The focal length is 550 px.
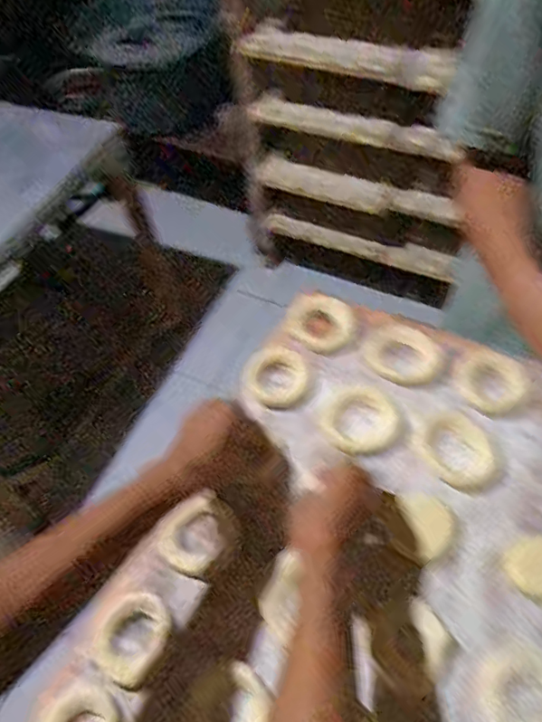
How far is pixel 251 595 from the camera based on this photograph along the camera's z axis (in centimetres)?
50.9

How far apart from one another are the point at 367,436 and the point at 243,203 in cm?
114.0

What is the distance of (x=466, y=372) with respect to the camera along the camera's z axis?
0.624 m

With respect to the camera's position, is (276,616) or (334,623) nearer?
(334,623)

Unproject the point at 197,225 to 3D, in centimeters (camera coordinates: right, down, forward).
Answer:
(-21.3, -39.3, 161.2)

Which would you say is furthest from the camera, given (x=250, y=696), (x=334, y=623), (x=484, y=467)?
(x=484, y=467)

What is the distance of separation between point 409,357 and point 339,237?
3.562 ft

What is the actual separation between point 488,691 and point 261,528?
0.770 ft

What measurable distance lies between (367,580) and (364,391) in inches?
8.12

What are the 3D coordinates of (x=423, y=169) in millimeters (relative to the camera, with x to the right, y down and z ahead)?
(397, -500, 1443)

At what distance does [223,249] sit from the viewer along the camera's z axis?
67.74 inches

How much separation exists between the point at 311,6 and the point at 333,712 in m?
1.328

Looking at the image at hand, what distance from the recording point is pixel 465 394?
1.997 feet

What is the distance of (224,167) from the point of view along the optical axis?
4.777 feet

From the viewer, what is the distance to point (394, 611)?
48.9 cm

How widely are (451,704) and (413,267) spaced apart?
1395 millimetres

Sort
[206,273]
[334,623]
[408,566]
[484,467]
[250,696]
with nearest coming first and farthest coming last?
1. [334,623]
2. [250,696]
3. [408,566]
4. [484,467]
5. [206,273]

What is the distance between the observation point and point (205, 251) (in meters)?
1.693

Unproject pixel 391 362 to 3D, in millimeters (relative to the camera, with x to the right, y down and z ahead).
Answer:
(140, 2, 636)

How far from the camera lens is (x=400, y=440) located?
583mm

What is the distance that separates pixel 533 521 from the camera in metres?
0.526

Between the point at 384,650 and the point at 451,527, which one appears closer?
the point at 384,650

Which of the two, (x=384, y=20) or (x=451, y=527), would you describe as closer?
(x=451, y=527)
